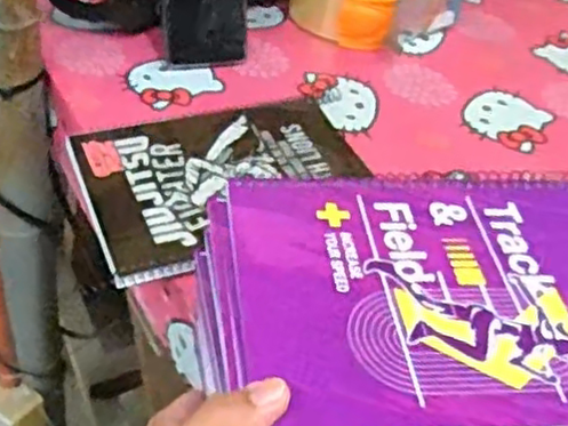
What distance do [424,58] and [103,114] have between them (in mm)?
317

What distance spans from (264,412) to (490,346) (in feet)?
0.342

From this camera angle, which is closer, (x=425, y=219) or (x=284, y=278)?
(x=284, y=278)

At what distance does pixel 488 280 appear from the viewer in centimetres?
36.6

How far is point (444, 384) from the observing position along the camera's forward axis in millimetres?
319

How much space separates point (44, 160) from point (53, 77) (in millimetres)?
95

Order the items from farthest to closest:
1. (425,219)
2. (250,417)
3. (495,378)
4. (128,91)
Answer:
(128,91), (425,219), (495,378), (250,417)

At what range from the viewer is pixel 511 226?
396 mm

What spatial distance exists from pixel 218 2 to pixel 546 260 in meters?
0.402

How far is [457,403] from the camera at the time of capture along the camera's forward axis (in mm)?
312

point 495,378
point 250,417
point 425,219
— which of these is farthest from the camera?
point 425,219

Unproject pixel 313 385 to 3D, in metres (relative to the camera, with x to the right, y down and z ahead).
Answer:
(0.011, 0.068, 0.312)

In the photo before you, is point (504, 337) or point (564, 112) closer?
point (504, 337)

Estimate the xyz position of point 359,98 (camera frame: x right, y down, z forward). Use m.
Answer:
(0.065, -0.100, 0.671)

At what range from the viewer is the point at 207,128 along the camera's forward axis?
59.5cm

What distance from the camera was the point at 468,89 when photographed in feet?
2.315

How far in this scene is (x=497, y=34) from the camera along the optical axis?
793 mm

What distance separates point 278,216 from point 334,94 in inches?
12.25

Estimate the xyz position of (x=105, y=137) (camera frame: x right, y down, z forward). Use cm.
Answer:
(-13.6, -5.7, 57.4)

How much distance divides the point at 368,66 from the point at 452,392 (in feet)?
1.481

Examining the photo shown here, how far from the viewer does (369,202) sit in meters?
0.396

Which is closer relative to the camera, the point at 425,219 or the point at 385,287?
the point at 385,287

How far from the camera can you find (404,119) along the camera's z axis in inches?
25.96
